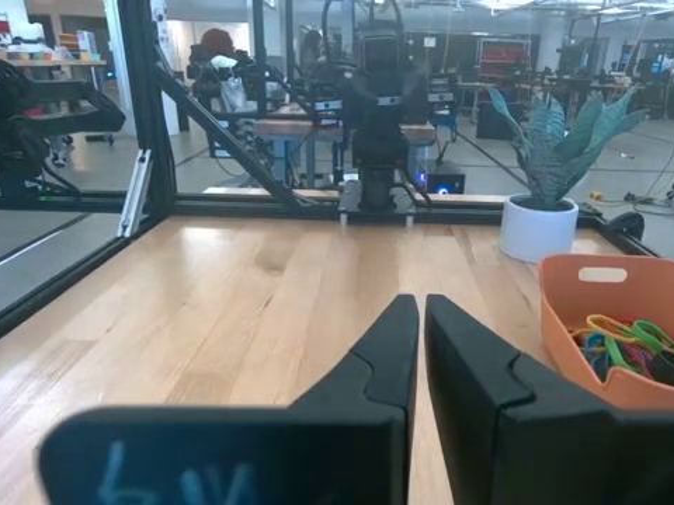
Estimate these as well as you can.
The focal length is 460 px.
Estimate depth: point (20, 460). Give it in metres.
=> Close to 0.307 m.
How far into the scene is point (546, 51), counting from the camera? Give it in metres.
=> It's 3.051 m away.
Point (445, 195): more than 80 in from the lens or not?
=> no
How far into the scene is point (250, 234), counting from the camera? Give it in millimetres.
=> The depth is 707 mm.
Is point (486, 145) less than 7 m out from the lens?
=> yes
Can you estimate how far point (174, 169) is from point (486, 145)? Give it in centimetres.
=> Best guess: 313.9 cm.
